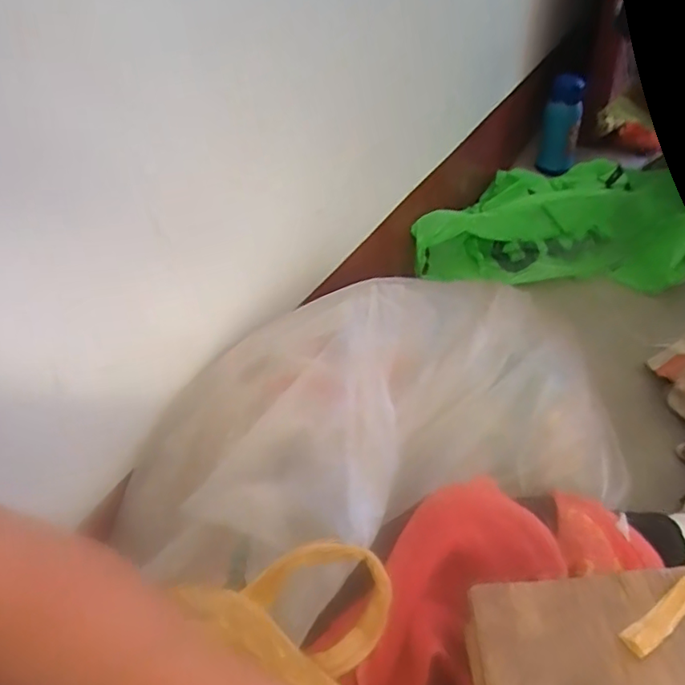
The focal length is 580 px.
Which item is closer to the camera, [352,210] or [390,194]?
[352,210]

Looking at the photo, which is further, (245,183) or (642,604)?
(245,183)

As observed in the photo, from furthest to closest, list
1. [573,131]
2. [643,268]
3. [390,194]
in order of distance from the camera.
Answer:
[573,131] → [643,268] → [390,194]

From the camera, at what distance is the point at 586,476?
22.47 inches

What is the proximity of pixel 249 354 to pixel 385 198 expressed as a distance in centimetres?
40.6

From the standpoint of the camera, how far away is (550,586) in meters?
0.355

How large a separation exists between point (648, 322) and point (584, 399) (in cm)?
44.3

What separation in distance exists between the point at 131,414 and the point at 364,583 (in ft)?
0.956

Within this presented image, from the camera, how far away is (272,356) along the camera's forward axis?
53.5cm

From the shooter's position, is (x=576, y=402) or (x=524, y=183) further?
(x=524, y=183)

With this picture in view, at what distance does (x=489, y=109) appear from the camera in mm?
1139

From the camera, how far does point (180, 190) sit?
18.62 inches

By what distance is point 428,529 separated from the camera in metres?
0.392

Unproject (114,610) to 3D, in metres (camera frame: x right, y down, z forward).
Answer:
(-0.093, 0.109, 0.234)

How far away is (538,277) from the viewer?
1.042 metres

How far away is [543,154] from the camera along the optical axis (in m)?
1.340

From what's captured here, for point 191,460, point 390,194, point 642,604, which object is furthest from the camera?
point 390,194

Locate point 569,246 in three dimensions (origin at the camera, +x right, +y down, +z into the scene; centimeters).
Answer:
(41.8, -17.6, 106.1)

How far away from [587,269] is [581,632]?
33.23 inches

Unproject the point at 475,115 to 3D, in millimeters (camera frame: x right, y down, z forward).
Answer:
(258, -441, 1124)

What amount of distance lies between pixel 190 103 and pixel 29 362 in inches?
9.54

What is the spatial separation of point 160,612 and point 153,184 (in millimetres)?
317

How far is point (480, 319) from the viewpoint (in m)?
0.588
